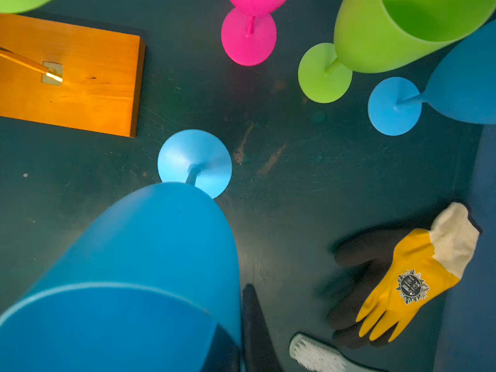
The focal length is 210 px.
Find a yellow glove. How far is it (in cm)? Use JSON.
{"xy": [432, 255], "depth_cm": 28.6}
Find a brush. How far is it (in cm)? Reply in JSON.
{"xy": [319, 357], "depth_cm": 30.7}
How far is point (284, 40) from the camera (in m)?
0.29
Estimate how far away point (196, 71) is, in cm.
29.4
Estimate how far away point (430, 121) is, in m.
0.30
